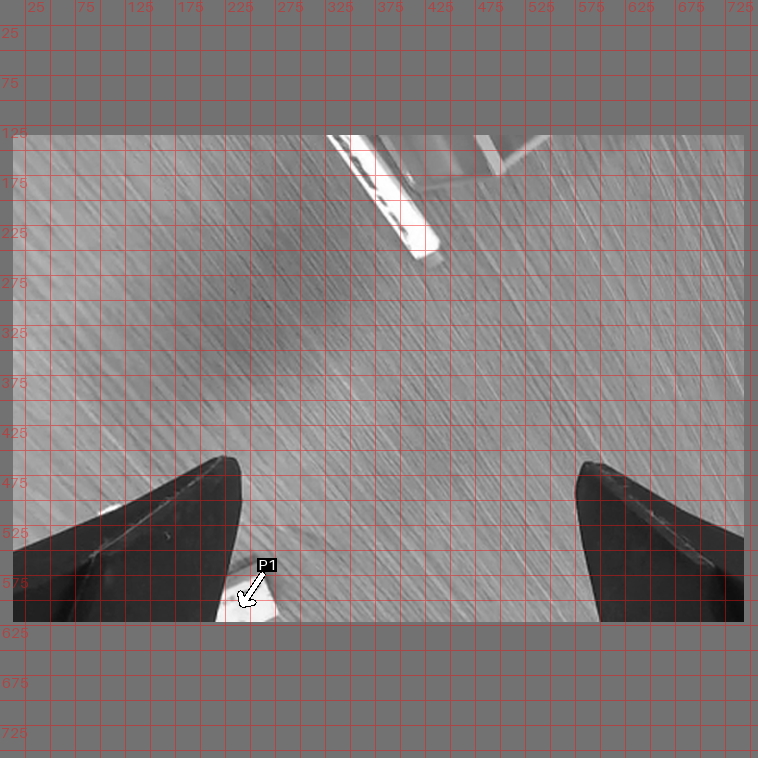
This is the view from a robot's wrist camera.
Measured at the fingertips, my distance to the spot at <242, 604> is 153 mm.
